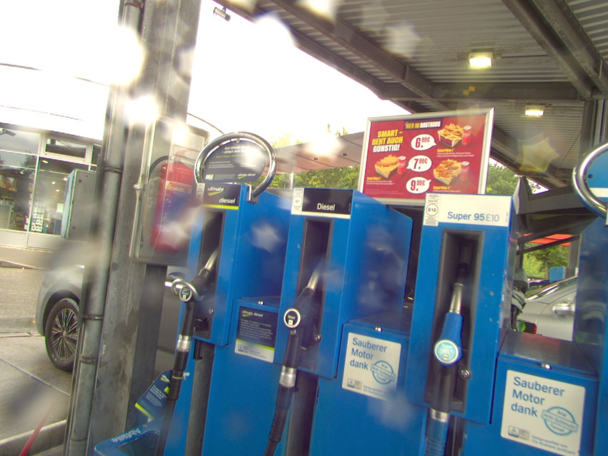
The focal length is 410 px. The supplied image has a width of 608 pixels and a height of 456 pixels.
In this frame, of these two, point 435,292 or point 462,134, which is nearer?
point 462,134

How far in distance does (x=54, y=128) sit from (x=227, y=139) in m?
13.8

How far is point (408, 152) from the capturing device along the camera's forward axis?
1.36m

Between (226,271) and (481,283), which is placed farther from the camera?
(226,271)

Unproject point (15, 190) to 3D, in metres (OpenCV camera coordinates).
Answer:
(-12.50, -1.55, 17.45)

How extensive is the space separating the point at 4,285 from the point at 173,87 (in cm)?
770

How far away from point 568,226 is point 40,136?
1479 centimetres

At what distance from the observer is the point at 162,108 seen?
1.97 metres

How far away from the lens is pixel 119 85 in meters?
2.03

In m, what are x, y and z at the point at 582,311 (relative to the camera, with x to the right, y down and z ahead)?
(0.93, 0.27, 1.37)

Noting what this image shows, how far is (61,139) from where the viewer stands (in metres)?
13.1

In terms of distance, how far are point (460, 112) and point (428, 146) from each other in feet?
0.49

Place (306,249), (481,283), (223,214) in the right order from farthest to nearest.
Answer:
(481,283), (306,249), (223,214)

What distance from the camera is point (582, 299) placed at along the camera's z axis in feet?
4.41

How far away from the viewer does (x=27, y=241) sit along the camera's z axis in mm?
12760

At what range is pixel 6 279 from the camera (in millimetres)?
8128

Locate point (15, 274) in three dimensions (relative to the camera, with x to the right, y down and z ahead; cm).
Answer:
(-638, 99, 888)

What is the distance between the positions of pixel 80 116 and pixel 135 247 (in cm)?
1317

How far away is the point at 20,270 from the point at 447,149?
1083 cm

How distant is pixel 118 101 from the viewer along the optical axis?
6.52 feet

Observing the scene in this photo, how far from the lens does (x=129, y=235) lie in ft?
6.46

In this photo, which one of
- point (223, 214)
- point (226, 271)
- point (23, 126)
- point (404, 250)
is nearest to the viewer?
point (223, 214)

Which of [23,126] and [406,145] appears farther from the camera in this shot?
[23,126]
